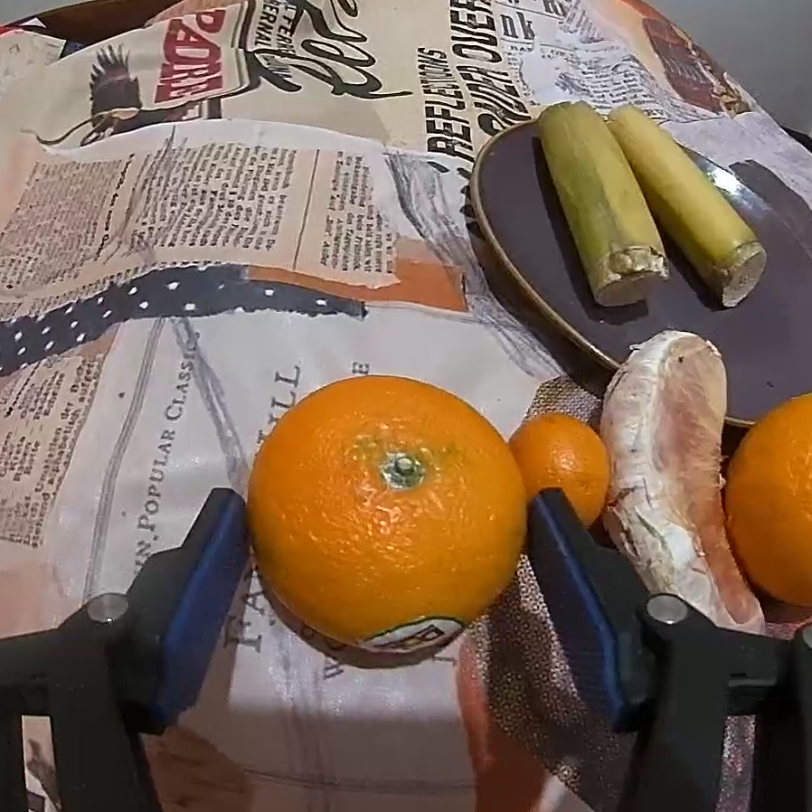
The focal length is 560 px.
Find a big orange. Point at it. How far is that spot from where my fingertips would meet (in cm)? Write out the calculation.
Where the fingertips would meet: at (389, 503), depth: about 13.1 cm
Big orange: at (386, 495), depth: about 10.2 cm
Ahead = object depth - fingertip depth = 10.2 - 13.1 = -2.9 cm
Right of the fingertips: about 0.0 cm
Down from the fingertips: about -0.9 cm
Distance = sqrt(ahead^2 + right^2 + down^2) = sqrt((-2.9)^2 + 0.0^2 + (-0.9)^2) = 3.0 cm
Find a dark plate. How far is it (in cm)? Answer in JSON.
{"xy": [778, 340], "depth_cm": 21.3}
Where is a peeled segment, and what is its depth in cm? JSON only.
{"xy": [662, 417], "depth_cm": 14.2}
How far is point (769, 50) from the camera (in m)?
1.453
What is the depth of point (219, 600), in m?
0.090
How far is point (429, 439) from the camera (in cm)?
11.0
